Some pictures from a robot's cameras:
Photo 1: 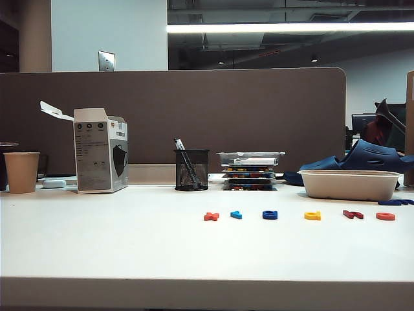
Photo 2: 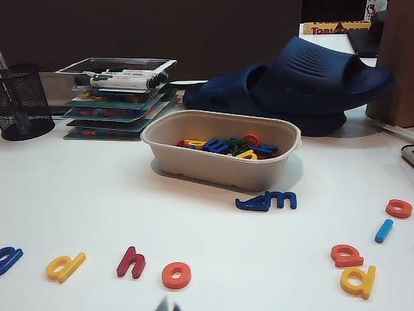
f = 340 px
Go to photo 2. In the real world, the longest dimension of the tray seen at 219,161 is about 0.165 m.
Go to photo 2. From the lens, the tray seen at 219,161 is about 0.372 m away.
